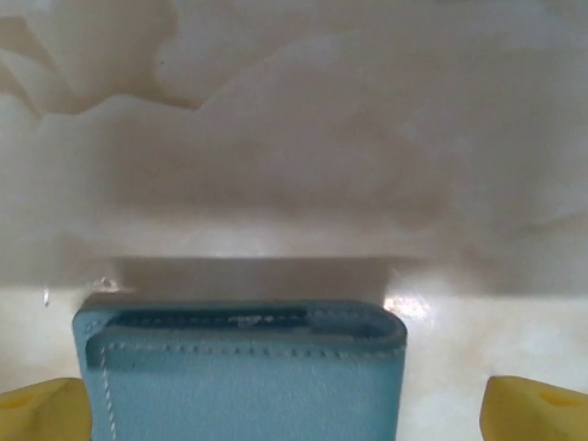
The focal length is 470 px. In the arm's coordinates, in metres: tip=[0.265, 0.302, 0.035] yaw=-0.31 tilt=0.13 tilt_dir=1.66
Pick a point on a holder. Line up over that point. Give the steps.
Holder: at (247, 408)
Where the gripper would land: (288, 370)
Offset right in the image: about -0.009 m
Offset up in the image: about -0.010 m
Image right, in the arm's axes = (cos(yaw), sin(yaw)) = (cos(-0.31), sin(-0.31)) = (0.952, -0.305)
Image up, in the arm's axes = (-sin(yaw), cos(yaw)) = (0.305, 0.952)
Move = offset right * image right + offset up * image up = -0.009 * (0.952, -0.305) + (-0.010) * (0.305, 0.952) = (-0.012, -0.007) m
Goal = tip + move = (0.265, 0.302) + (-0.012, -0.007) = (0.253, 0.295) m
Length of the move = sqrt((-0.012)^2 + (-0.007)^2) = 0.014 m
Already lined up (within 0.02 m)? 0.014 < 0.02, so yes
